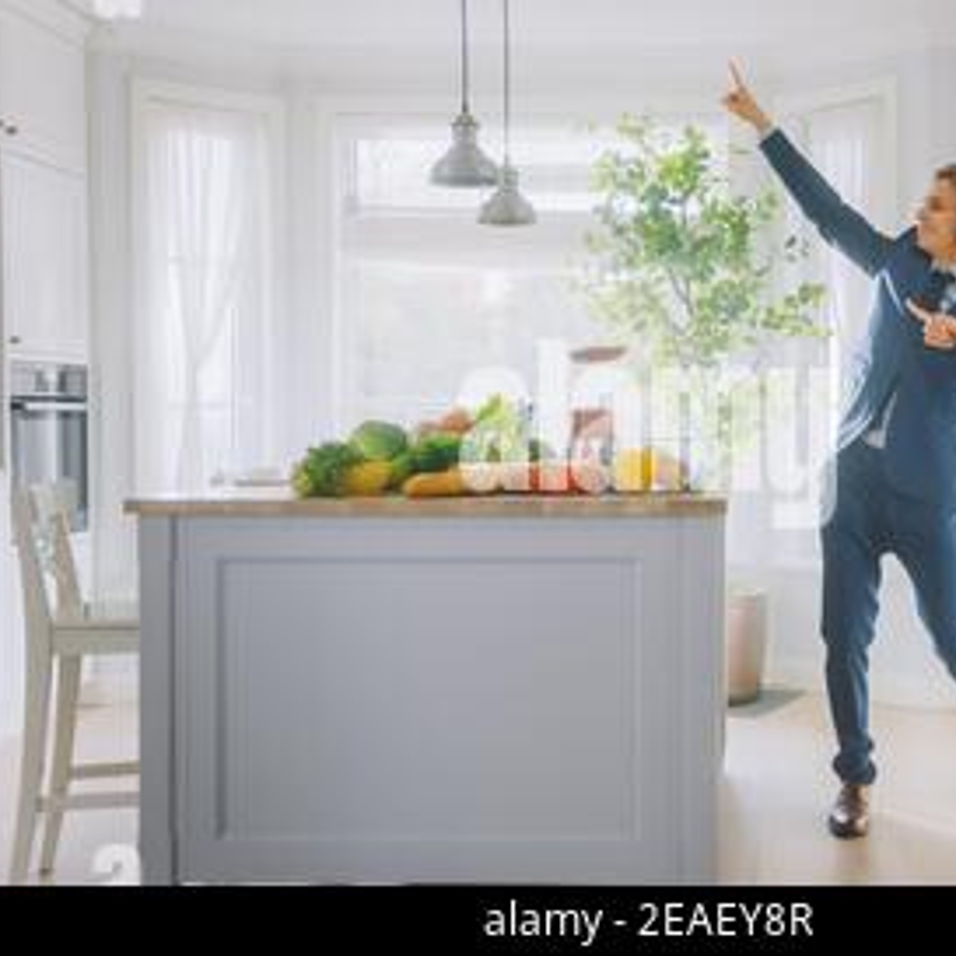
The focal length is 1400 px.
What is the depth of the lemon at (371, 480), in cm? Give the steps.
Opposite edges: (345, 476), (392, 476)
True span ~ 9.1 cm
Span in pixels = 392 - 345 = 47 px
Depth = focal length * true span / span in pixels = 1400 * 9.1 / 47 = 271.1 cm
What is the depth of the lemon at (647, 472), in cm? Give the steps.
Opposite edges: (611, 474), (684, 470)
True span ~ 14.6 cm
Span in pixels = sqrt((684 - 611)**2 + (474 - 470)**2) = 73 px
Depth = focal length * true span / span in pixels = 1400 * 14.6 / 73 = 280.0 cm
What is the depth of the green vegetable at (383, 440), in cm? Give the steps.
Opposite edges: (349, 440), (409, 440)
True span ~ 11.9 cm
Span in pixels = 409 - 349 = 60 px
Depth = focal length * true span / span in pixels = 1400 * 11.9 / 60 = 277.7 cm
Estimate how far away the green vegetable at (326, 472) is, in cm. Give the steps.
Opposite edges: (295, 461), (361, 461)
True span ~ 12.7 cm
Span in pixels = 361 - 295 = 66 px
Depth = focal length * true span / span in pixels = 1400 * 12.7 / 66 = 269.4 cm
